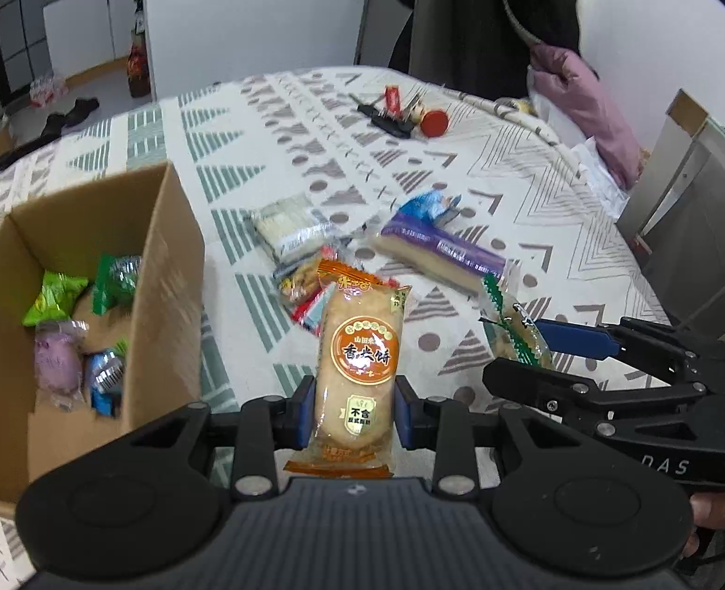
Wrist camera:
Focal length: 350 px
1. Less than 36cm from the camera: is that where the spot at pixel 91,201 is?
yes
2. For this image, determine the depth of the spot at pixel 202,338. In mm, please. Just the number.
223
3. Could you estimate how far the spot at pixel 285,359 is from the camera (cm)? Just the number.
22.4
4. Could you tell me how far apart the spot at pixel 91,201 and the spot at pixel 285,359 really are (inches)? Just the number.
7.0
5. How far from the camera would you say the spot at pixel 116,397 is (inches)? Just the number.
6.7
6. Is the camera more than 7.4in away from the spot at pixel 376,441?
no
